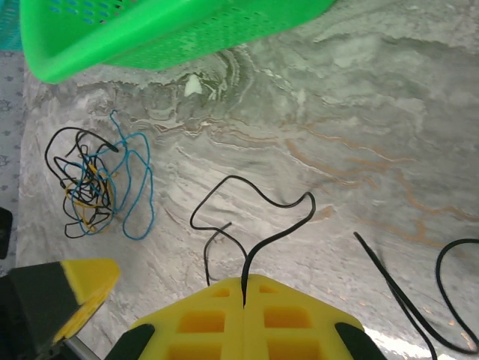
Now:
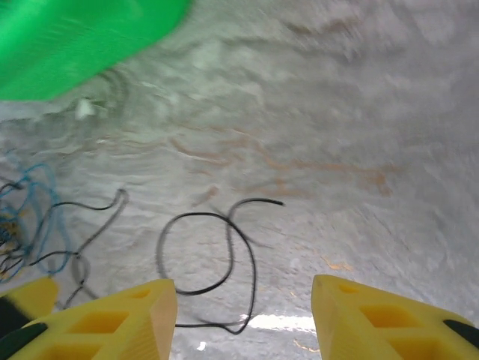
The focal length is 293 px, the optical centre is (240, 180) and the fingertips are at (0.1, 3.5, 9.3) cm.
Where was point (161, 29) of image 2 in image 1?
[306, 15]
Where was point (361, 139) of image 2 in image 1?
out of view
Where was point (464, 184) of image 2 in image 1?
out of view
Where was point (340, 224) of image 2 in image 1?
out of view
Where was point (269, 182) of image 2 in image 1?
[405, 223]
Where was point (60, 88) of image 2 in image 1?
[175, 61]
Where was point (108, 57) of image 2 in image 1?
[236, 38]
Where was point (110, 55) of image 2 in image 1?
[239, 36]
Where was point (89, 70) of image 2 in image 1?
[210, 48]
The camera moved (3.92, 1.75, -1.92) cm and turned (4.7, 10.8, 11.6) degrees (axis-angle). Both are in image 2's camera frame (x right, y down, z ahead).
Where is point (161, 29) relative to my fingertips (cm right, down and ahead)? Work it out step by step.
In image 1: (306, 15)
Lens distortion: small
Corrected for the turn = (306, 15) rotated by (-4.7, -10.8, -11.6) degrees = (218, 43)
Shift in x = 218 - 161 = 57 px
Pixels from centre = 218 - 240 = -22 px
Depth = (focal length × move right - pixels from centre × move ahead) / shift = (293 × 3.92 - (-22) × (-1.92)) / 57 = (1148.56 - 42.24) / 57 = 1106.32 / 57 = 19.4 cm
Right of the camera = (x - centre x) × depth / focal length = (161 - 240) × 19.4 / 293 = -5.2 cm
Down from the camera = (y - centre y) × depth / focal length = (29 - 180) × 19.4 / 293 = -10.0 cm
Offset = (right, down, depth) - fingertips = (-5.2, -10.0, 19.4) - (0.1, 3.5, 9.3) = (-5.3, -13.5, 10.1) cm
Would closing now pinch that exact spot? no
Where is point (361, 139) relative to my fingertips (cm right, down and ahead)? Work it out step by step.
In image 1: out of view, so can't triangulate
Depth ≈ 14.4 cm
Right of the camera = (x - centre x) × depth / focal length = (361 - 240) × 14.4 / 293 = 5.9 cm
Down from the camera = (y - centre y) × depth / focal length = (139 - 180) × 14.4 / 293 = -2.0 cm
Offset = (right, down, depth) - fingertips = (5.9, -2.0, 14.4) - (0.1, 3.5, 9.3) = (5.8, -5.5, 5.1) cm
Would closing now pinch that exact spot? no
